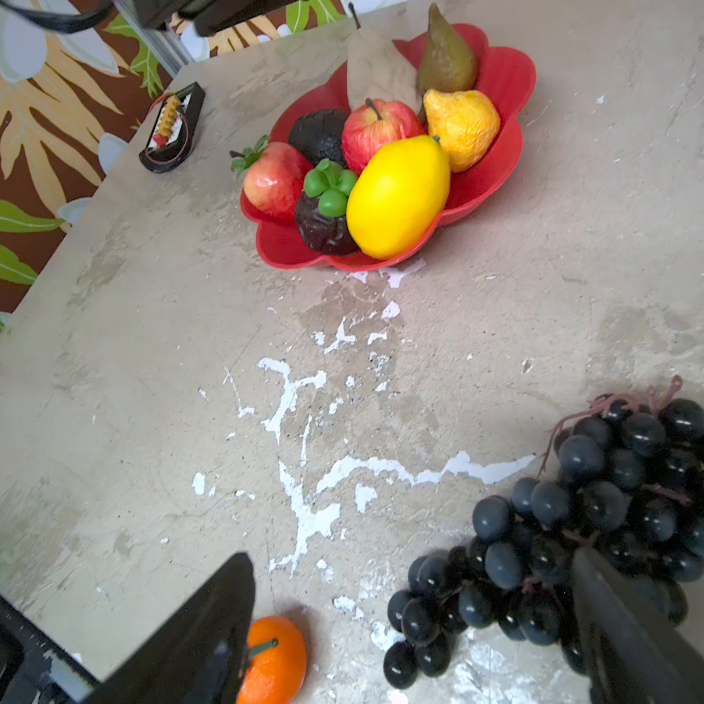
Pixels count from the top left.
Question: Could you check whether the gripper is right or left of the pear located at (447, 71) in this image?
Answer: left

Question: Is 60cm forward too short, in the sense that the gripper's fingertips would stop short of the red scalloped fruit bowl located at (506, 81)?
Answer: no

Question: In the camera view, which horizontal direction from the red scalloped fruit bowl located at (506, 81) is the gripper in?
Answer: left

